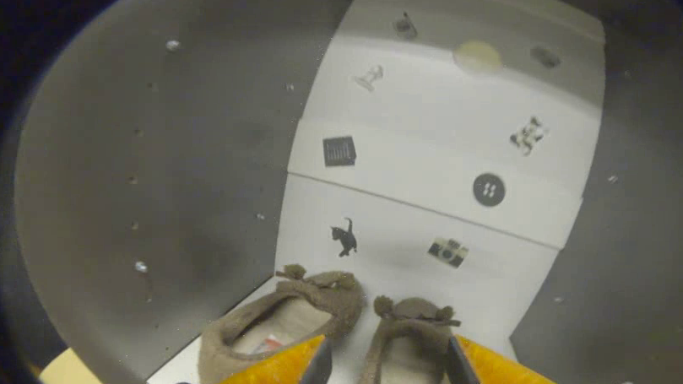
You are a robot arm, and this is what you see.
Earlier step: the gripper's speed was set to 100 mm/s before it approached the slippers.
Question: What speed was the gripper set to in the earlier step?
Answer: The gripper's speed was set to 100 mm/s.

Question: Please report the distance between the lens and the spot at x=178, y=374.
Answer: About 15.5 cm.

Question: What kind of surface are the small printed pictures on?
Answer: A white panel

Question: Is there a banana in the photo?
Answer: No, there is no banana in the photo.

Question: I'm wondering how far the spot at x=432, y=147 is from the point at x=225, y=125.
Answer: About 20.8 cm.

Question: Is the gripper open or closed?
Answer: Open

